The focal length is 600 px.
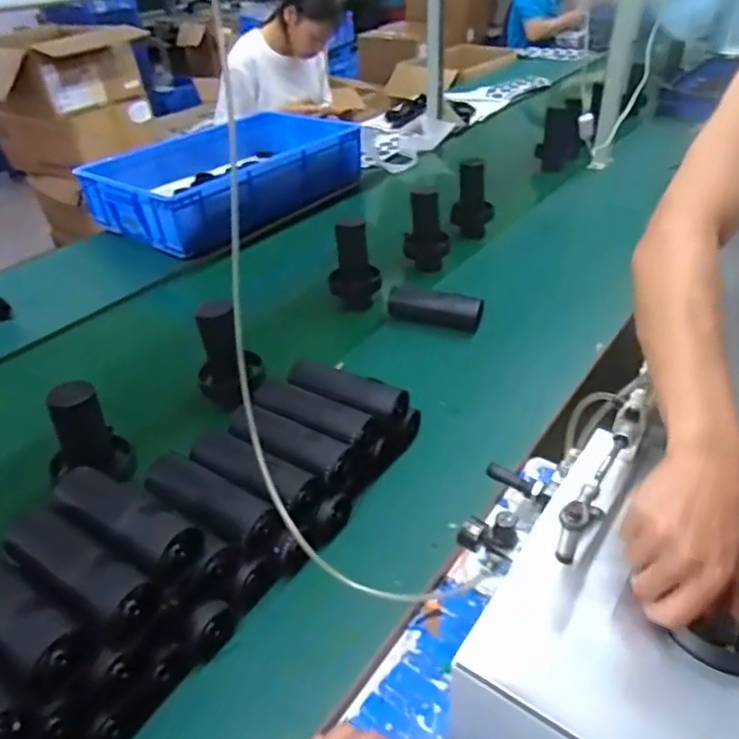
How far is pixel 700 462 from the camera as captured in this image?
17.36 inches

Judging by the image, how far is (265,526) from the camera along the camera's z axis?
63.2cm

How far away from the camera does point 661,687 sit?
1.458 feet

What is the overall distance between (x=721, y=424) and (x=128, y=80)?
2537mm

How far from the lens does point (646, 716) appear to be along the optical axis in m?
0.44

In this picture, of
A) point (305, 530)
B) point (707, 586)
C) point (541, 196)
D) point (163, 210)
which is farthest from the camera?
point (541, 196)

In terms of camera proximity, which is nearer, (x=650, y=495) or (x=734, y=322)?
(x=650, y=495)

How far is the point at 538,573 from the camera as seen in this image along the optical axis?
1.665 ft

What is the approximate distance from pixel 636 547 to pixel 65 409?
0.62 metres

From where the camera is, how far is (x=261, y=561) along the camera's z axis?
63.8 centimetres

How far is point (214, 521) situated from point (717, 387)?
0.49 m

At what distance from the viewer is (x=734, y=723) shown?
0.41 metres

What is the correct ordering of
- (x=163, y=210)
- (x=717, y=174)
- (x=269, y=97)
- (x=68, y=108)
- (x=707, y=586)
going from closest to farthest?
(x=707, y=586), (x=717, y=174), (x=163, y=210), (x=269, y=97), (x=68, y=108)

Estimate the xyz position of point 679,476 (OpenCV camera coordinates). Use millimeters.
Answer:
(229, 79, 446)

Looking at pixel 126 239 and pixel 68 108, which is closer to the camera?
pixel 126 239

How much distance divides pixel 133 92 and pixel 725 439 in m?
2.59

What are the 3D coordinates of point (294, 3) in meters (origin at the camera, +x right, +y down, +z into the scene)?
(-0.233, -1.135, 1.868)

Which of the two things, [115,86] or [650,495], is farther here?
[115,86]

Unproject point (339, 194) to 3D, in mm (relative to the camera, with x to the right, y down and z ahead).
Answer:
(-84, -489, 1682)

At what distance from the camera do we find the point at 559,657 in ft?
1.54

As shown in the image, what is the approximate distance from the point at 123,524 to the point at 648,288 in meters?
0.53

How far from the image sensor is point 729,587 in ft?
1.52

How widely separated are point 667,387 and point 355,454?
1.164ft
